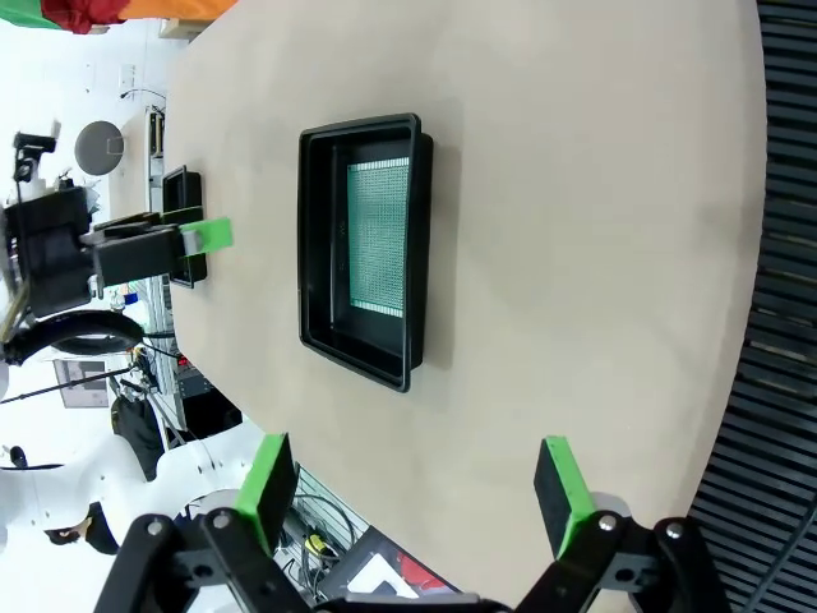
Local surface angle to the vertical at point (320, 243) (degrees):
10
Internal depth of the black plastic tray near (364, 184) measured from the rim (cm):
3.0
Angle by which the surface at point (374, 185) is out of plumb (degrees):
89
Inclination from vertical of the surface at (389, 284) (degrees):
87
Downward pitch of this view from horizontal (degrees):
42
